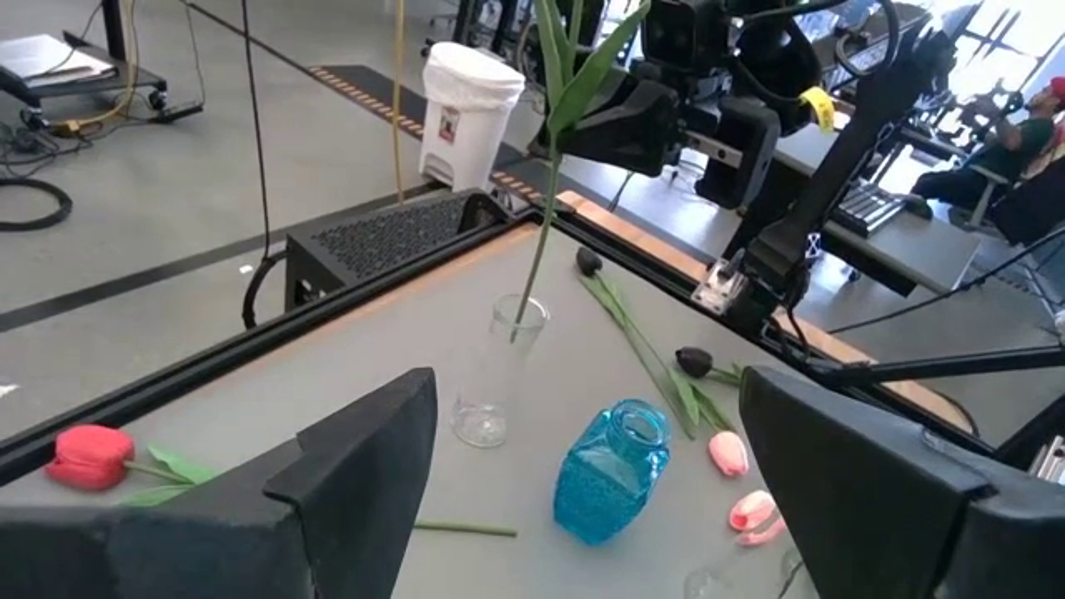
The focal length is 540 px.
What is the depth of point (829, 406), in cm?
8.2
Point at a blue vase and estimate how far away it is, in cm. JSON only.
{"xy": [616, 463], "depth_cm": 38.9}
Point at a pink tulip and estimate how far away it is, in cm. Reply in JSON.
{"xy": [726, 443], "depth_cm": 56.3}
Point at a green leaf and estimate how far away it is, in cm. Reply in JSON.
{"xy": [168, 458], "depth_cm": 38.5}
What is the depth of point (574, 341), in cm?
65.8
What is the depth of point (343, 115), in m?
3.018
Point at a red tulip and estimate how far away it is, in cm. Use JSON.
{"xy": [94, 448], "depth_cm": 36.2}
